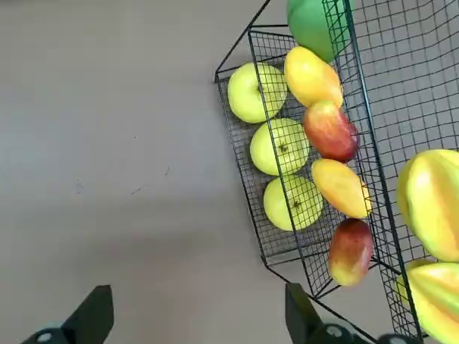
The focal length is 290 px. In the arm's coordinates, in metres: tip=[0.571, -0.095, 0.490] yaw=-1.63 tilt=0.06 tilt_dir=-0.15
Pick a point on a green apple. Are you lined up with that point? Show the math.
Green apple: pixel (245, 102)
Going straight down, the gripper lands at: (213, 195)
Error right in the image: about 0.061 m
Error up in the image: about 0.178 m
Image right, in the arm's axes = (cos(yaw), sin(yaw)) = (cos(-1.63), sin(-1.63)) = (-0.059, -0.998)
Image up, in the arm's axes = (-sin(yaw), cos(yaw)) = (0.998, -0.059)
Move = error right * image right + error up * image up = 0.061 * (-0.059, -0.998) + 0.178 * (0.998, -0.059) = (0.174, -0.071) m
New position = tip + move = (0.571, -0.095) + (0.174, -0.071) = (0.745, -0.166) m
Distance to move = sqrt(0.174^2 + (-0.071)^2) = 0.188 m
Lined up (within 0.02 m)? 0.188 >= 0.02, so no
